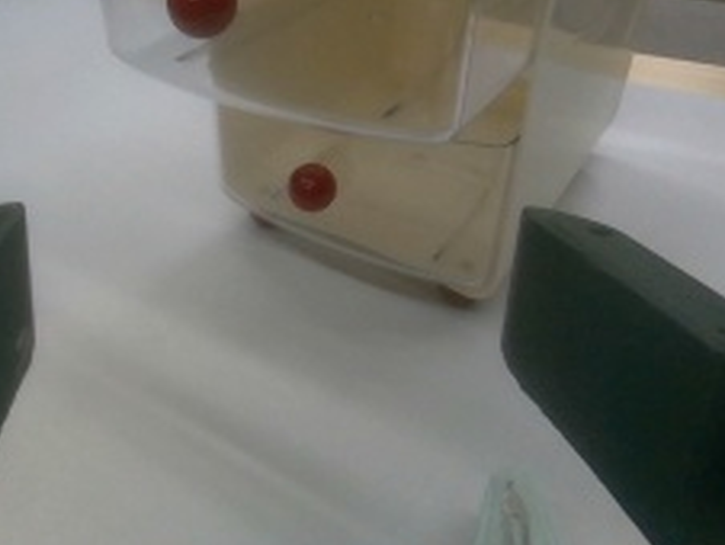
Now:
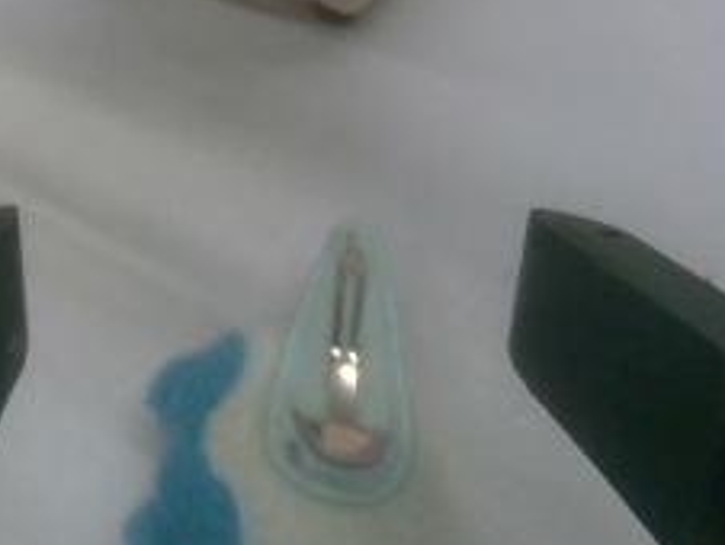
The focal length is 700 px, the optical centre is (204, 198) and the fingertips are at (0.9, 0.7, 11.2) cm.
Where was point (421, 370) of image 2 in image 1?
out of view
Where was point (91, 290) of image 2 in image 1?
[258, 514]
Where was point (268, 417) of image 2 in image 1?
out of view
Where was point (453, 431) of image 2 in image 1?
out of view
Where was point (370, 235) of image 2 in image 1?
[525, 487]
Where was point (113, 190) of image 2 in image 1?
[274, 428]
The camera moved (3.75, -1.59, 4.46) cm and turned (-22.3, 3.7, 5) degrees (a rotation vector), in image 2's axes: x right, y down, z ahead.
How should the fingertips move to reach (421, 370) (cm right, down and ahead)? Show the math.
Same point in image 1: out of view, so can't triangulate
Estimated depth ≈ 16.5 cm
Right of the camera = (x - centre x) · depth / focal length = (421 - 204) · 16.5 / 700 = 5.1 cm
Down from the camera = (y - centre y) · depth / focal length = (370 - 198) · 16.5 / 700 = 4.1 cm
From the fingertips = (right, down, depth) - fingertips = (5.1, 4.1, 16.5) - (0.9, 0.7, 11.2) = (4.2, 3.4, 5.3) cm
If I closed now, would that point be between the fingertips? no
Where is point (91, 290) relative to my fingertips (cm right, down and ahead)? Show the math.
Same point in image 1: (258, 514)
Lens distortion: small
With the camera's turn undone = (258, 514) rotated by (22.3, -3.7, -5) degrees = (223, 219)
Parallax in x = 223 - 91 = 132 px
Pixels from centre = 223 - 204 = 19 px
Depth = (focal length · move right - pixels from centre · move ahead) / parallax = (700 · 3.75 - 19 · 4.46) / 132 = (2625 - 84.74) / 132 = 2540.26 / 132 = 19.2 cm
Right of the camera = (x - centre x) · depth / focal length = (91 - 204) · 19.2 / 700 = -3.1 cm
Down from the camera = (y - centre y) · depth / focal length = (290 - 198) · 19.2 / 700 = 2.5 cm
From the fingertips = (right, down, depth) - fingertips = (-3.1, 2.5, 19.2) - (0.9, 0.7, 11.2) = (-4.0, 1.8, 8.0) cm
If I closed now, would that point be between the fingertips? no
